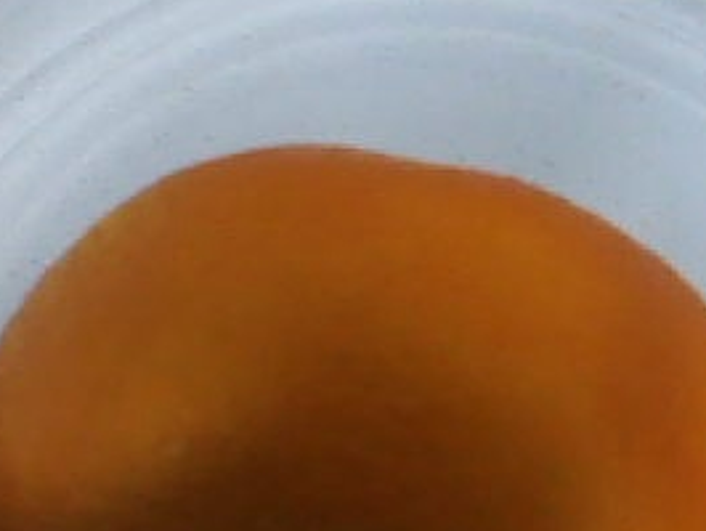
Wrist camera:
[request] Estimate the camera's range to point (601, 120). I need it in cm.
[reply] Roughly 21.3 cm
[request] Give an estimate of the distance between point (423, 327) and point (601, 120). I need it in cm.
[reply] Roughly 13.6 cm
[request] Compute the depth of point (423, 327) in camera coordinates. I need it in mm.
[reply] Roughly 84 mm
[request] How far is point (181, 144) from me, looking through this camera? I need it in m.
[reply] Roughly 0.212 m
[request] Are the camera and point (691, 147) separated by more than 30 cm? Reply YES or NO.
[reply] NO
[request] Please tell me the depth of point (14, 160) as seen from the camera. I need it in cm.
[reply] Roughly 20.9 cm
